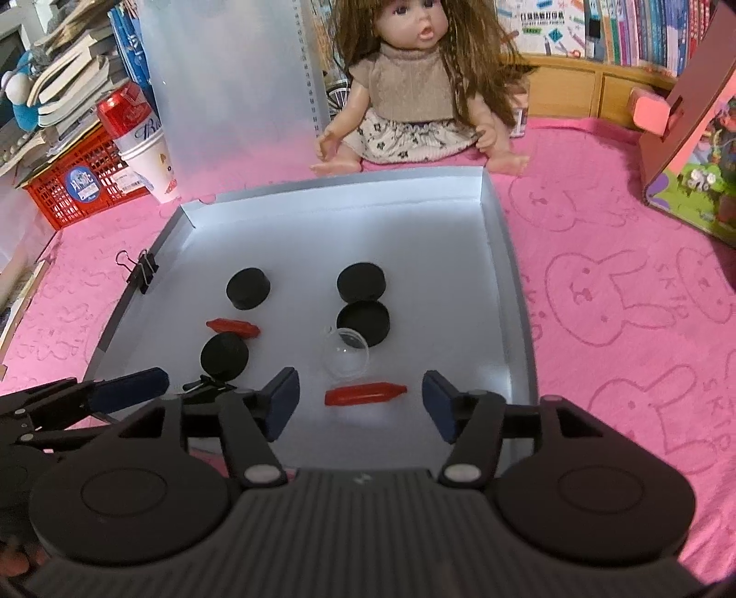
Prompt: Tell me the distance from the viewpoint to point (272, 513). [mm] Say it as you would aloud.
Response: forty-five millimetres

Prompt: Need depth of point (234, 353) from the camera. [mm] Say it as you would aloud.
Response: two hundred eleven millimetres

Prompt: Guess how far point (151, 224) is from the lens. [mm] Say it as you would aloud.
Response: three hundred seventy-eight millimetres

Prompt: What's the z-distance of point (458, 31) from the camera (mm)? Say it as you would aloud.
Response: two hundred forty-one millimetres

